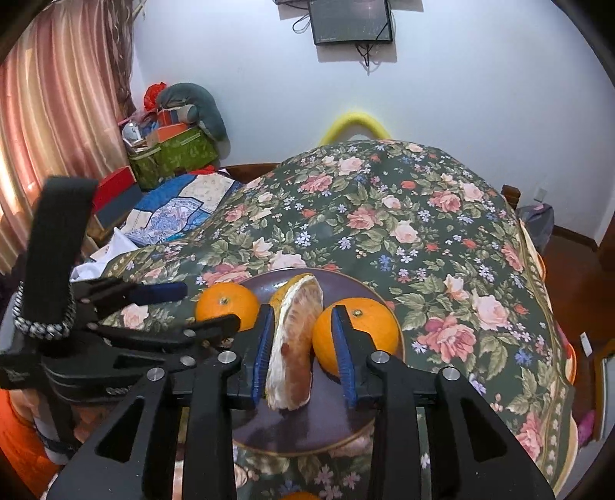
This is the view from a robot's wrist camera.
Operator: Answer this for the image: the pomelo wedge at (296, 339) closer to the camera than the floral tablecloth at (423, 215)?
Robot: yes
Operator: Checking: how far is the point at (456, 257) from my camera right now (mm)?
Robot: 264
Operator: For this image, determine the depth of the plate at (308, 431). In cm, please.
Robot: 13.8
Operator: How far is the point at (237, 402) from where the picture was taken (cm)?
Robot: 6.1
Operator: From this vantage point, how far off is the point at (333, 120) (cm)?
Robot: 118.0
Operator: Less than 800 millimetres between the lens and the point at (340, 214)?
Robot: yes
